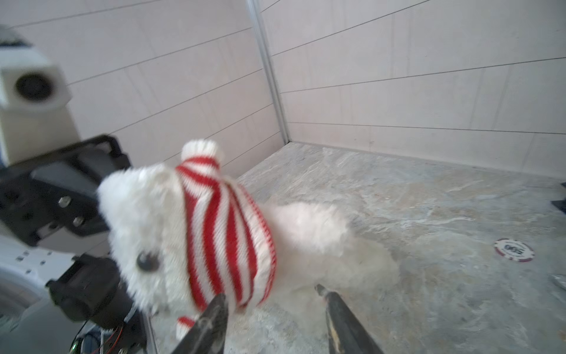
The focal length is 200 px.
### What's the sideways correction so the jaws line up with the striped knit garment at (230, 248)?
a. left 1.0 inches
b. right 1.0 inches
a.

### Teleop check — nudging the hand 2 inches forward, would it still be short of the striped knit garment?
a. Yes
b. No
b.

